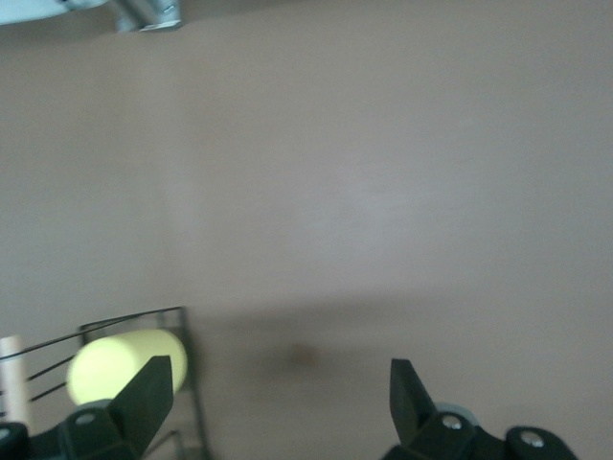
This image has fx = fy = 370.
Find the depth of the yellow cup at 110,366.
304 mm, roughly.

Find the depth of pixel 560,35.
417 mm, roughly.

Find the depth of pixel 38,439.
105 mm, roughly.

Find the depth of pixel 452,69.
427 mm, roughly.

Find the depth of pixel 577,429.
395 mm, roughly.

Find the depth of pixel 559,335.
401 mm, roughly.

